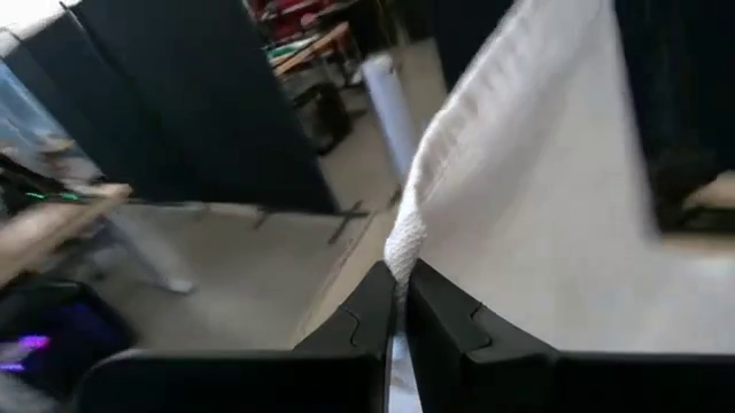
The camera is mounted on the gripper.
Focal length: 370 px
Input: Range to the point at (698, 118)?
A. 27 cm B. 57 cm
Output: B
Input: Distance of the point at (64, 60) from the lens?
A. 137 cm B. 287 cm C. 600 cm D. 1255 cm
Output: B
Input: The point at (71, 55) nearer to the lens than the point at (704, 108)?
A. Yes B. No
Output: B
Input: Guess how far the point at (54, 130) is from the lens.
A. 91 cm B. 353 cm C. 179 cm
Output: B
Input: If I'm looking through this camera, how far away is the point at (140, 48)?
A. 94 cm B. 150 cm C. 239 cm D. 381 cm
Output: C
